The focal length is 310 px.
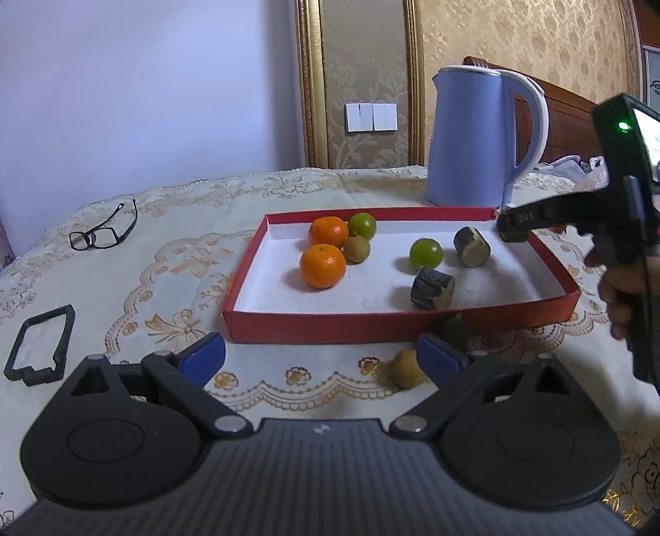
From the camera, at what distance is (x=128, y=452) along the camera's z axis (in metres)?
0.045

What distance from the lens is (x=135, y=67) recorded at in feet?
2.259

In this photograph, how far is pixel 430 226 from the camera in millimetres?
374

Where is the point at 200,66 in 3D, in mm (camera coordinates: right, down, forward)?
(-369, -594, 751)

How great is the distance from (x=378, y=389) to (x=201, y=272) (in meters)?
0.232

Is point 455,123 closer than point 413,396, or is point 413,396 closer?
point 413,396

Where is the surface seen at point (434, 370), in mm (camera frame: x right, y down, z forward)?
(43, 42, 105)

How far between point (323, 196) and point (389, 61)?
621mm

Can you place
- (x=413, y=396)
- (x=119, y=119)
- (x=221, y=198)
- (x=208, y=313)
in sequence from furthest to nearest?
(x=119, y=119), (x=221, y=198), (x=208, y=313), (x=413, y=396)

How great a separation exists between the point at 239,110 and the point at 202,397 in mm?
955

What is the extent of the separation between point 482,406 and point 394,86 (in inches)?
39.26

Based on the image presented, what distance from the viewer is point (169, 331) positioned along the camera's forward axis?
24.7cm

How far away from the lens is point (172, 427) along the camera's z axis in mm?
56

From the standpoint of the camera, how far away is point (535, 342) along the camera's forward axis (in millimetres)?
209

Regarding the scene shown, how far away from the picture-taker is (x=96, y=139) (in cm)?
75.2

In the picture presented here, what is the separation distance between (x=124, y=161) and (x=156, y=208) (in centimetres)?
49.3

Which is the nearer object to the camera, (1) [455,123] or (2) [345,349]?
(2) [345,349]

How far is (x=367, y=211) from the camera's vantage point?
1.224ft

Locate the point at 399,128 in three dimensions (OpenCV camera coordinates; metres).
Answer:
(0.256, -0.431, 0.915)

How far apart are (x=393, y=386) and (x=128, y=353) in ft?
0.719

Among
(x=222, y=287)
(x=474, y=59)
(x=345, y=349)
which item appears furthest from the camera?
(x=474, y=59)

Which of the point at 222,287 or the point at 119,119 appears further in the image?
the point at 119,119

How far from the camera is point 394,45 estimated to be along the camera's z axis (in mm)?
778
